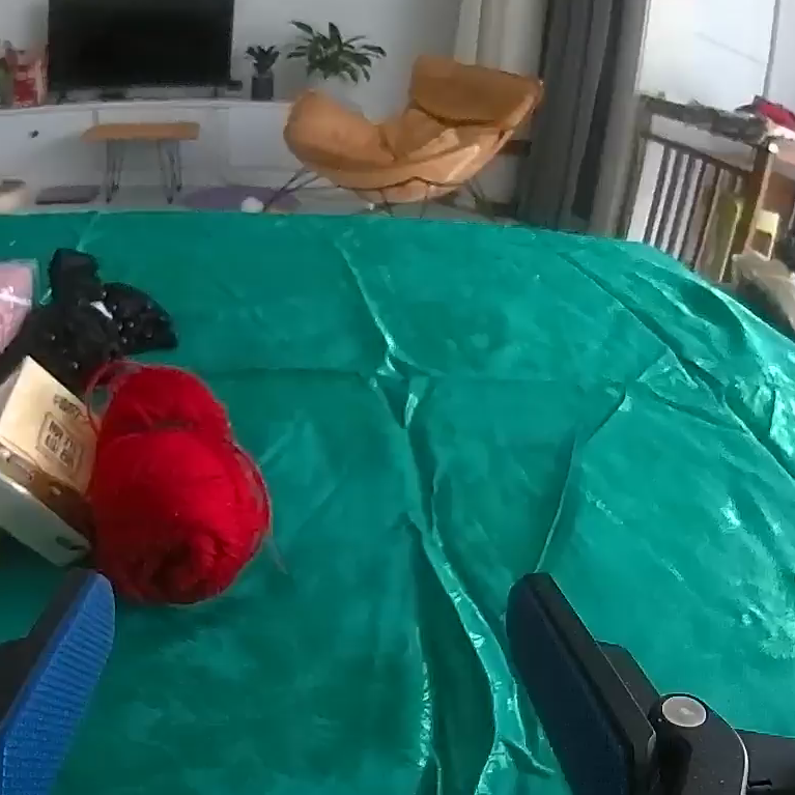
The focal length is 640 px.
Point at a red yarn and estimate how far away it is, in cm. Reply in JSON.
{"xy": [182, 511], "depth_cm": 19.8}
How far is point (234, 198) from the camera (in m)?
2.478
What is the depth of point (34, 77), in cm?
242.9
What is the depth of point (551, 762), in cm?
17.0
